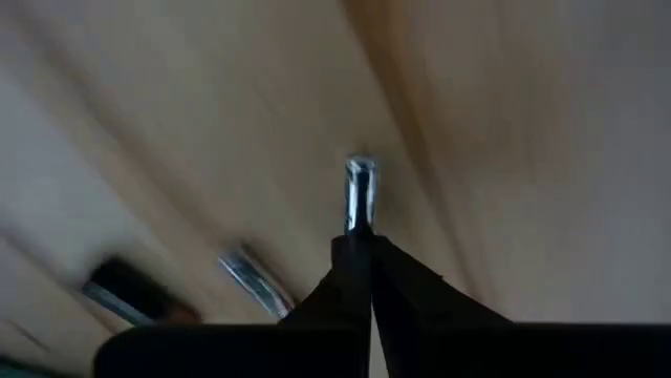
Prompt: Relative to the claw's center line in the wrist camera, how far up or down is the silvery battery seen at <360, 193>?
Response: Up 0.019m.

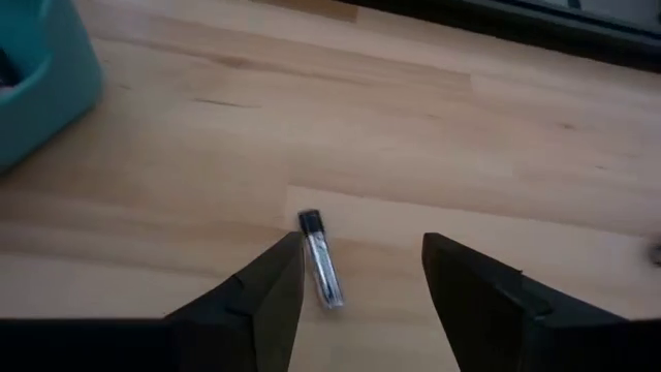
Prompt: Relative to the claw's center line in the wrist camera, how far up or down is the battery?
Response: Down 0.024m.

